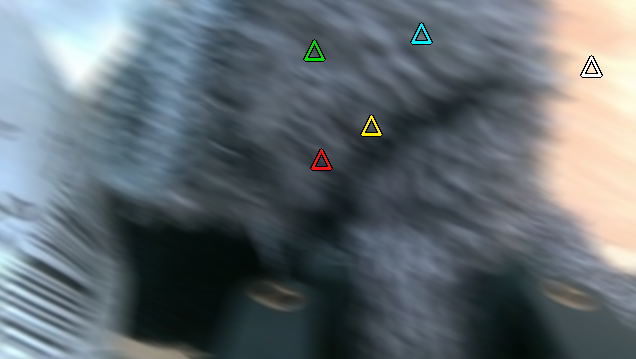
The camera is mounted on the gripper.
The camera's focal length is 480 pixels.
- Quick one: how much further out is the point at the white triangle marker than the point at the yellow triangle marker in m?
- 0.08 m
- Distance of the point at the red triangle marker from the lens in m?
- 0.08 m
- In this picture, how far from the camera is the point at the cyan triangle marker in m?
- 0.07 m
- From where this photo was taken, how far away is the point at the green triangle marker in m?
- 0.08 m
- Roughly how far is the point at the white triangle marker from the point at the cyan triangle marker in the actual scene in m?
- 0.11 m
